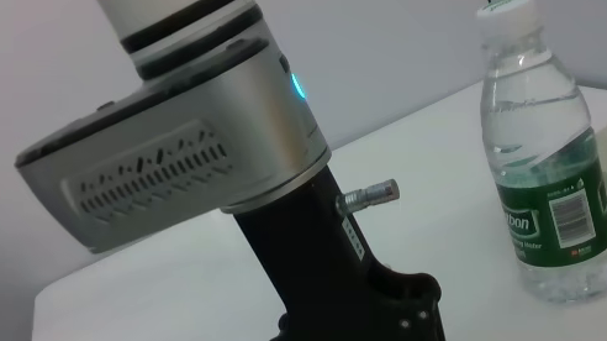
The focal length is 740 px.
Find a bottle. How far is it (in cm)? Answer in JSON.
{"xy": [545, 171], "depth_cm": 40.3}
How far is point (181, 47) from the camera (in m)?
0.27
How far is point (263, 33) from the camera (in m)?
0.28
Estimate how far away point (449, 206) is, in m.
0.64
